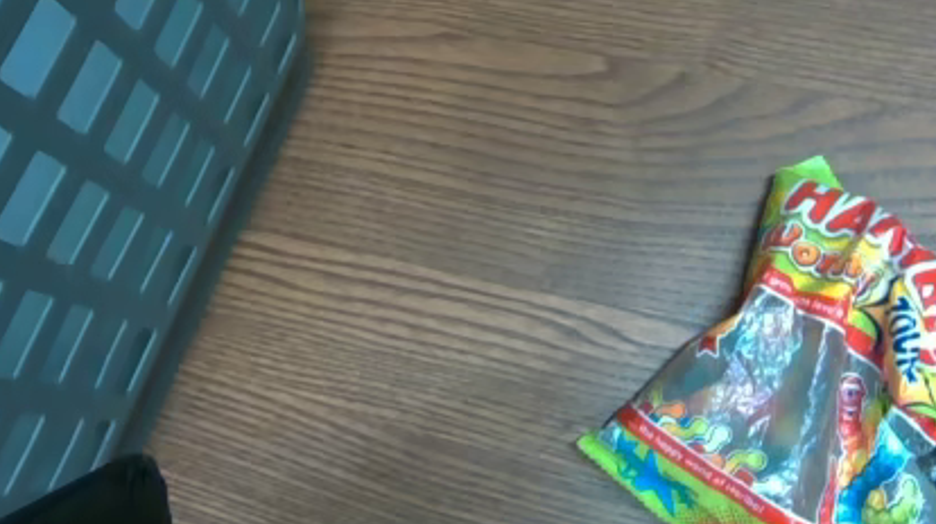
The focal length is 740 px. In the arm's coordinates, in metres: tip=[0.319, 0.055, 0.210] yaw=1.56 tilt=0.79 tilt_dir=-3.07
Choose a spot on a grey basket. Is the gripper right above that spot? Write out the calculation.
Grey basket: at (59, 10)
Where the gripper would land: (582, 497)
Gap right in the image ≈ -0.136 m
Gap up in the image ≈ 0.123 m
Image right, in the arm's axes = (cos(yaw), sin(yaw)) = (cos(1.56), sin(1.56)) = (0.011, 1.000)
Image up, in the arm's axes = (-sin(yaw), cos(yaw)) = (-1.000, 0.011)
Move = gap right × image right + gap up × image up = -0.136 × (0.011, 1.000) + 0.123 × (-1.000, 0.011) = (-0.124, -0.135) m
Goal = tip + move = (0.319, 0.055) + (-0.124, -0.135) = (0.195, -0.080) m
Distance to move = √((-0.124)² + (-0.135)²) = 0.183 m
Lined up (within 0.02 m)? 0.183 ≥ 0.02, so no
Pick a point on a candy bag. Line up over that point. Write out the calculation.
Candy bag: at (774, 443)
Where the gripper would land: (582, 497)
Gap right in the image ≈ 0.071 m
Gap up in the image ≈ 0.019 m
Image right, in the arm's axes = (cos(yaw), sin(yaw)) = (cos(1.56), sin(1.56)) = (0.011, 1.000)
Image up, in the arm's axes = (-sin(yaw), cos(yaw)) = (-1.000, 0.011)
Move = gap right × image right + gap up × image up = 0.071 × (0.011, 1.000) + 0.019 × (-1.000, 0.011) = (-0.018, 0.071) m
Goal = tip + move = (0.319, 0.055) + (-0.018, 0.071) = (0.301, 0.126) m
Distance to move = √((-0.018)² + 0.071²) = 0.073 m
Lined up before the move (within 0.02 m)? 0.073 ≥ 0.02, so no
